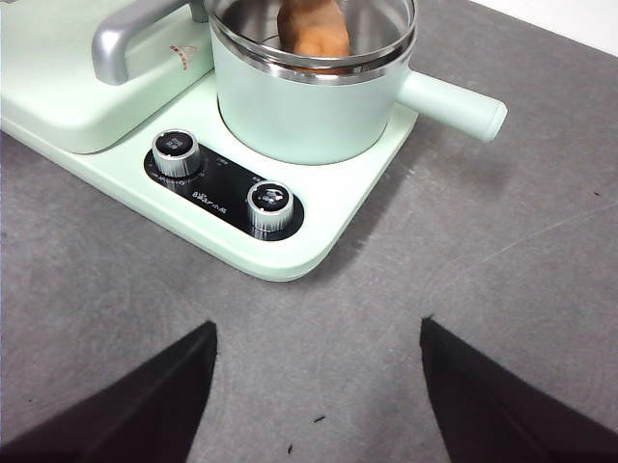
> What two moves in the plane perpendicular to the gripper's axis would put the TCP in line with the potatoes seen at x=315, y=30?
Left 0.2 cm, up 9.3 cm.
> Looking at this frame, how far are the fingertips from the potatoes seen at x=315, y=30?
26.7 cm.
